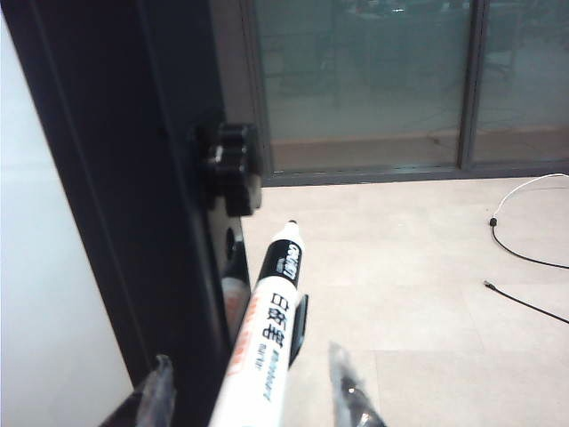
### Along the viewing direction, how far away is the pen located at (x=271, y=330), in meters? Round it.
0.11

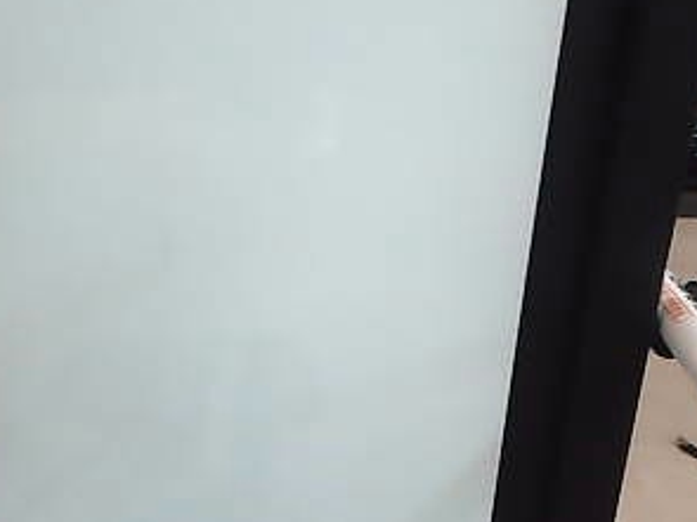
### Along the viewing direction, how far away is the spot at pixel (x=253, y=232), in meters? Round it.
0.31

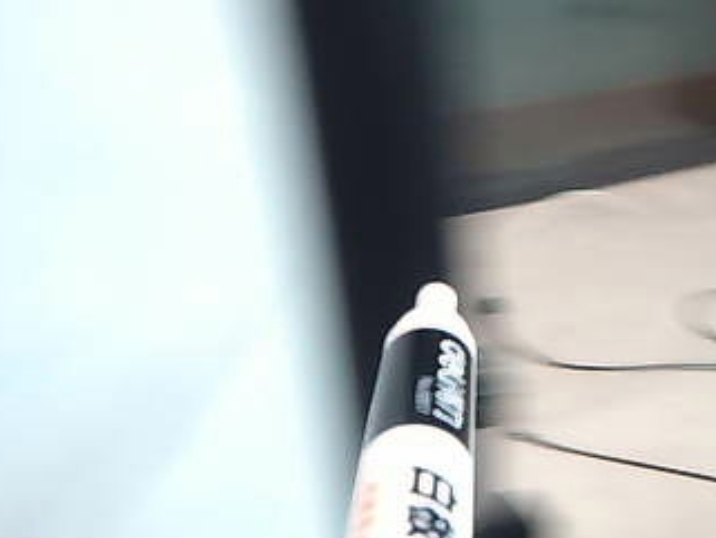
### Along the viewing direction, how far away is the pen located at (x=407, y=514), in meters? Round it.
0.11

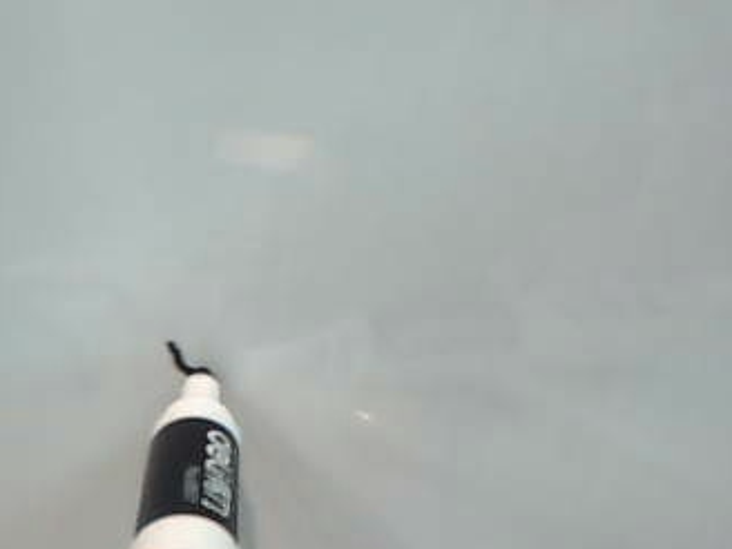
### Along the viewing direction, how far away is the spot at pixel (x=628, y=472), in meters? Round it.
0.15

